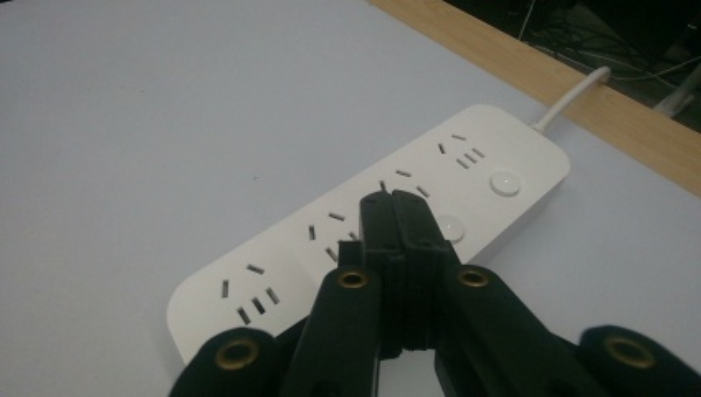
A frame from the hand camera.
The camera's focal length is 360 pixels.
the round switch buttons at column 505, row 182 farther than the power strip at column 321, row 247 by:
23 mm
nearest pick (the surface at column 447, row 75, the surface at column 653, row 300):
The surface at column 653, row 300
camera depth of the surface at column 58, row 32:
305 mm
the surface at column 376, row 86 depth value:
273 mm
